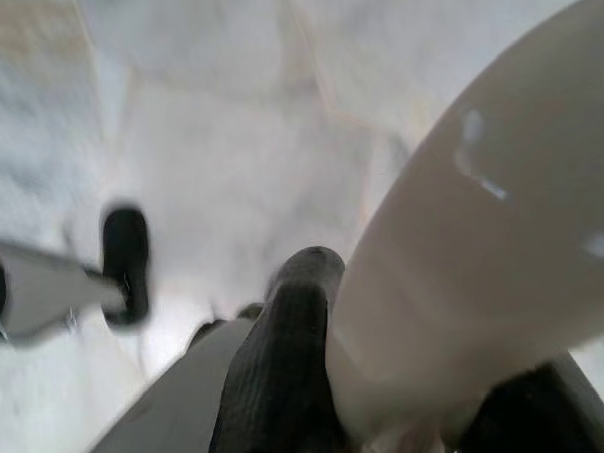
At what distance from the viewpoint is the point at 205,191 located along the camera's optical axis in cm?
62.8

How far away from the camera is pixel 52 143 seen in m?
0.63

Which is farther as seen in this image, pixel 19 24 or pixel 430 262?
pixel 19 24

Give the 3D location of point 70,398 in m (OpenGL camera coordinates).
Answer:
(-0.371, -0.274, -0.664)

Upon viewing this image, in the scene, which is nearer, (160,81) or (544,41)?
(544,41)

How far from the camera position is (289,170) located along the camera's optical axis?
623 millimetres

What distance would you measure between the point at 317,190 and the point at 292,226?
0.07m

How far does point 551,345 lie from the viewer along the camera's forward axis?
0.241 feet

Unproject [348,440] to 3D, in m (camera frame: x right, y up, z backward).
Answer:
(0.008, -0.037, -0.070)

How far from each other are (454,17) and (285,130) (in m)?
0.30

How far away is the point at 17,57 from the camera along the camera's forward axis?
61.6 centimetres

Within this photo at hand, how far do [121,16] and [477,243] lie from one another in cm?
68.7

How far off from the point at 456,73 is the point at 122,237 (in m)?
0.56

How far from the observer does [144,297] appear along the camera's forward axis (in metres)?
0.64

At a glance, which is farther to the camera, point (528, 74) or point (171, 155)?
point (171, 155)

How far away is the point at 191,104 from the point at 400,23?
0.34 metres

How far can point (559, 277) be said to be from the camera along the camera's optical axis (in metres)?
0.07

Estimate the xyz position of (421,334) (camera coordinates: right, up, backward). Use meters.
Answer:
(0.023, -0.020, -0.077)

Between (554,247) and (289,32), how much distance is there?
2.016 ft

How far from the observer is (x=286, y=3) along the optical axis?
0.60 m

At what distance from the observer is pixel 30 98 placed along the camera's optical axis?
24.46 inches
